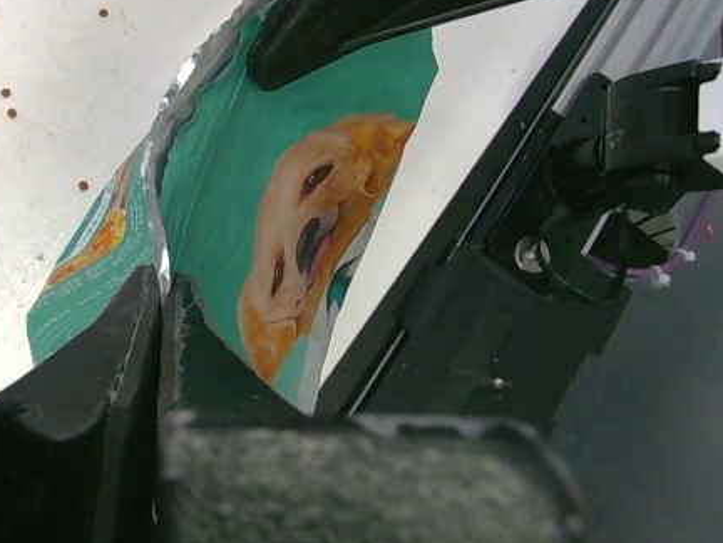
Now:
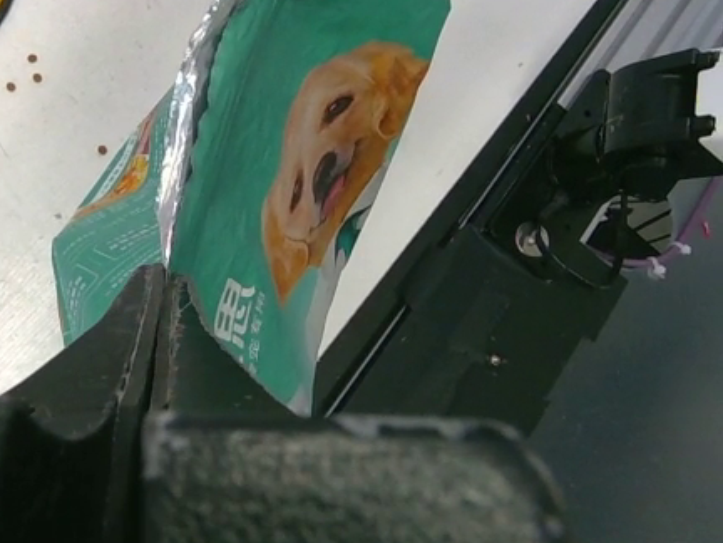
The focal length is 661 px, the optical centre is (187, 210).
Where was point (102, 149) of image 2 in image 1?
[83, 186]
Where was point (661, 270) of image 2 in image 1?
[666, 279]
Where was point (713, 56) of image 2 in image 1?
[714, 67]
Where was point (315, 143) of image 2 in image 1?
[295, 216]
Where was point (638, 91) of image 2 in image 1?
[637, 105]
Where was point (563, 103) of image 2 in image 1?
[558, 109]
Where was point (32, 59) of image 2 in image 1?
[6, 93]
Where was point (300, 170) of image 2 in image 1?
[280, 251]
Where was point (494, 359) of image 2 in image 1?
[498, 381]
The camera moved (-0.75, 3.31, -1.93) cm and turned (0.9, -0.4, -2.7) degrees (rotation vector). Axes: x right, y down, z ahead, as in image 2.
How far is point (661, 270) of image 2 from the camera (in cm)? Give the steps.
Match in image 1: (666, 279)
Lens distortion: too large to triangulate
Estimated depth ~ 55.2 cm
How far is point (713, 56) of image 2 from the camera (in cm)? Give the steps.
Match in image 1: (714, 67)
Lens distortion: too large to triangulate
Estimated depth ~ 41.4 cm
